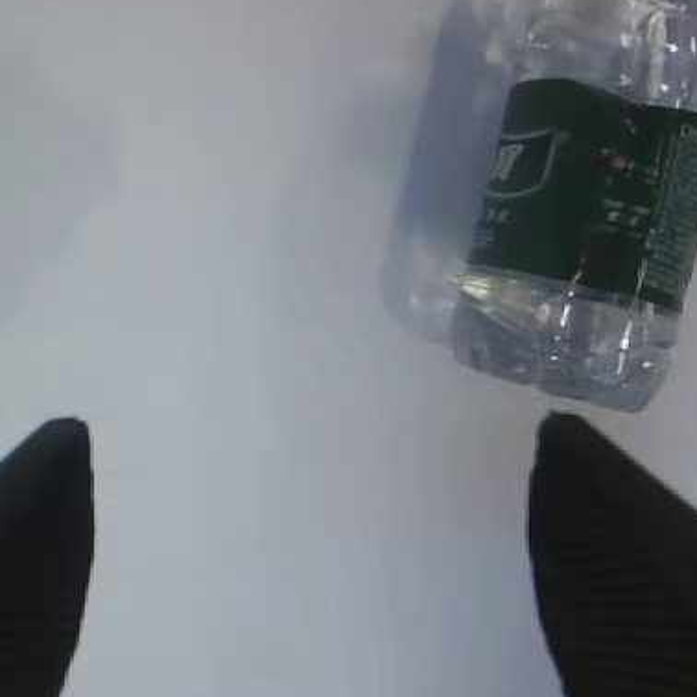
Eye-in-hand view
Left or right of the claw is the bottle @ (609, 152)?
Answer:
right
Would a 0.07 metres advance of the TCP along its approach vector fall short of the bottle @ (609, 152)? True or false?
Answer:
true
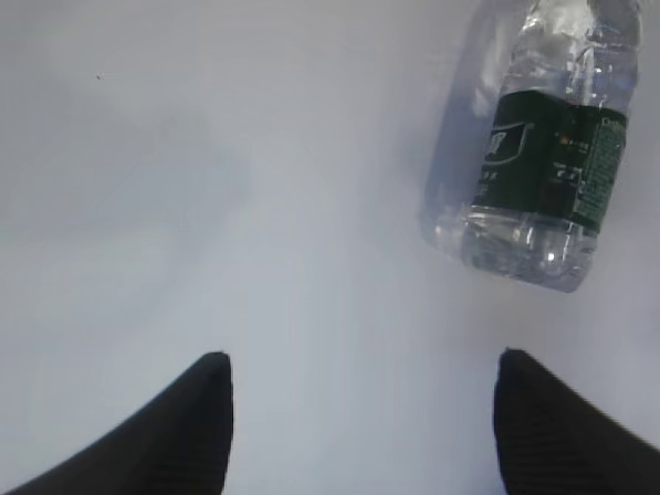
Left or right of the claw is the bottle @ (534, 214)?
Answer:
right
Would a 0.3 metres advance of the TCP along its approach vector fall short of the bottle? True or false?
Answer:
false
